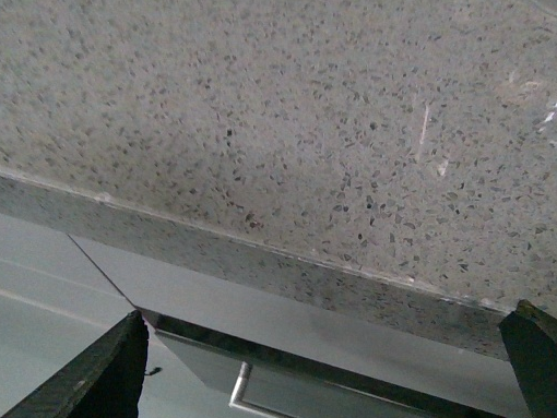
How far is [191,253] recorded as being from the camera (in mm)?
147

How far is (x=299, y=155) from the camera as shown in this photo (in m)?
0.147

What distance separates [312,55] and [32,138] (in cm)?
10.7

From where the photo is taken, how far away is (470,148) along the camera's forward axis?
0.491 ft

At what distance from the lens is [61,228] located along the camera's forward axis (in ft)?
0.535

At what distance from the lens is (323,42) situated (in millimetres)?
177

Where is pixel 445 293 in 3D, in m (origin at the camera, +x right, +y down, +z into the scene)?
(0.047, 0.024, 0.122)

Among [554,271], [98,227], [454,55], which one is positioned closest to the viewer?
[554,271]

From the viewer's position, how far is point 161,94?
161 millimetres

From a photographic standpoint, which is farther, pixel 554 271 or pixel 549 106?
pixel 549 106

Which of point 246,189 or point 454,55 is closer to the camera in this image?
point 246,189

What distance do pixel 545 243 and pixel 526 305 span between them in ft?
0.133

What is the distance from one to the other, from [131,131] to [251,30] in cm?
6.7

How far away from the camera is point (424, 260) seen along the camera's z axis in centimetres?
12.8

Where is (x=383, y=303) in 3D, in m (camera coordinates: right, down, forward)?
(0.033, 0.029, 0.133)

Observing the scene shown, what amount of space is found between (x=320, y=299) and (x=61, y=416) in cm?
9.2

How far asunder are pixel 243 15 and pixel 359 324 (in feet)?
0.436

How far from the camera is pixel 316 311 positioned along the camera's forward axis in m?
0.153

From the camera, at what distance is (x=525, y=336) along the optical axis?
9.0 cm

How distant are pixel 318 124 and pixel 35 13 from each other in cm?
12.9

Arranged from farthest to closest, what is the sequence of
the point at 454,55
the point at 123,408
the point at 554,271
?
1. the point at 454,55
2. the point at 554,271
3. the point at 123,408

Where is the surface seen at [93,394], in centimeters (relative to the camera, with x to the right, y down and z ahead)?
(-3.1, 3.1, 7.1)

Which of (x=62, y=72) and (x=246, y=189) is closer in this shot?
(x=246, y=189)
